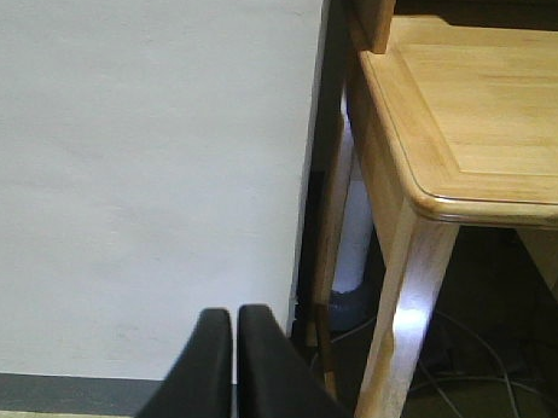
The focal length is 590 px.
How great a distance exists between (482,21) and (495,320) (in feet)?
2.69

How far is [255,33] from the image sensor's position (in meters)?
0.70

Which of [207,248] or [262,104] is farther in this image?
[207,248]

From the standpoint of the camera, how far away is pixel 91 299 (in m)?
0.96

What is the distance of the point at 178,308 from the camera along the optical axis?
3.196ft

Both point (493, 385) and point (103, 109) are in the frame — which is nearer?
point (103, 109)

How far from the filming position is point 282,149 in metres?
0.80

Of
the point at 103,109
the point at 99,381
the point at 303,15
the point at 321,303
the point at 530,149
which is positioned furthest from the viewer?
the point at 321,303

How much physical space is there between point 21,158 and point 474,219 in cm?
59.8

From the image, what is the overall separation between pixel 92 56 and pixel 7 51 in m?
0.10

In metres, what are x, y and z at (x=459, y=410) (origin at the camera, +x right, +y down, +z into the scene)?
(0.358, 0.402, 1.240)

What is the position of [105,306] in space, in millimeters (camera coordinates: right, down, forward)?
(-285, 160, 968)

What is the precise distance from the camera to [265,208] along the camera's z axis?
2.808 ft

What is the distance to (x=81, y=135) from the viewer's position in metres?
0.78

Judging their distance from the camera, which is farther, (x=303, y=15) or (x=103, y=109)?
(x=103, y=109)

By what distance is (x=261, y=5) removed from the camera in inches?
26.93

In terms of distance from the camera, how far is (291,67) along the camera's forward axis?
728 mm

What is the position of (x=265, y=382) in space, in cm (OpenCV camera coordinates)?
(-0.2, 2.5, 8.8)

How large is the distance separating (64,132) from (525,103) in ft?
1.82

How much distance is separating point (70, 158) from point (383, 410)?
510 millimetres

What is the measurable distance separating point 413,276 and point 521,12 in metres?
0.51

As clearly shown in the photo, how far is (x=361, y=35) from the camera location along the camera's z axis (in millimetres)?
768

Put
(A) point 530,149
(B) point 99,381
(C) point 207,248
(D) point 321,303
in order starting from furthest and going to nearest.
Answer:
(D) point 321,303 → (B) point 99,381 → (C) point 207,248 → (A) point 530,149
